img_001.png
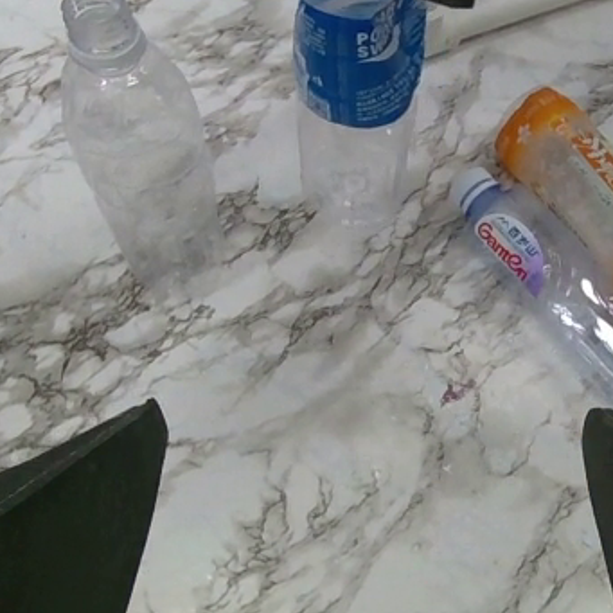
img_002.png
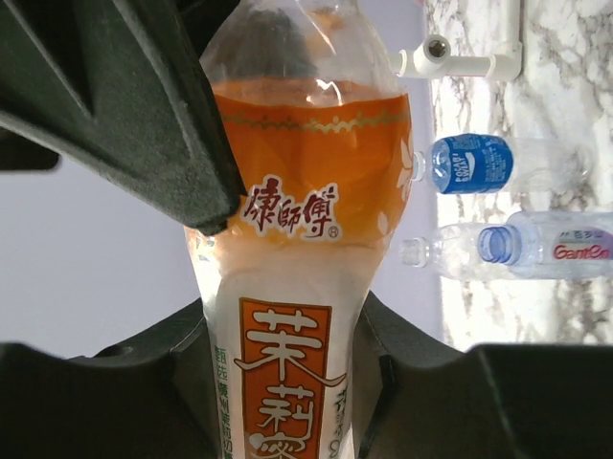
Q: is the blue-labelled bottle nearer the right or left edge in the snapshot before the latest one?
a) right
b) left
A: a)
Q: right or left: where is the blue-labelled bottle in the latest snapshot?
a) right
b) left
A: a)
